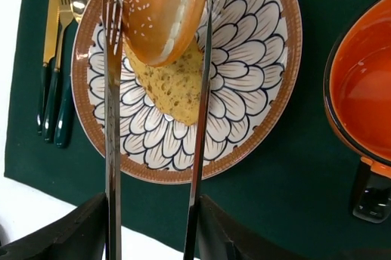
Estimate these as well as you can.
Approach-axis distance from fingertips to the patterned plate seen at x=248, y=96, please. Give it in inches.
Answer:
Around 4.4 in
What is the remaining forward travel for the fingers to reach the orange cup seen at x=367, y=81 (inches)?
Answer:
Around 3.7 in
Does the ray from the fingers go within 1.3 in of the patterned plate seen at x=248, y=96?
Answer:
No
Where does the orange cup seen at x=367, y=81 sit, left or right, with respect to the gripper?
Answer:
Right
